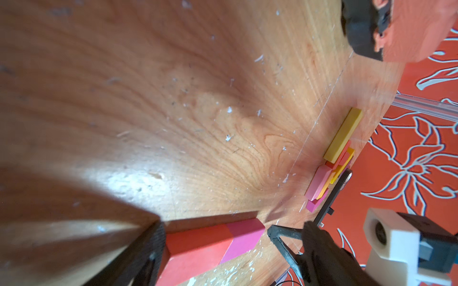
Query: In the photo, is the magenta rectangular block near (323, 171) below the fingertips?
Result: no
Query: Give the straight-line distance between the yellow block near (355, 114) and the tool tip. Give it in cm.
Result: approx. 26.4 cm
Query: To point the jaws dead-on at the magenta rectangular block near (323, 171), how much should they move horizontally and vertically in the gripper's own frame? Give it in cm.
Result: right: 15.7 cm, down: 8.2 cm
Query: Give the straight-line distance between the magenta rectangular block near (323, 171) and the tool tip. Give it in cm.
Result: approx. 23.7 cm
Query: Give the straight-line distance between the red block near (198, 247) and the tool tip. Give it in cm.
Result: approx. 3.1 cm
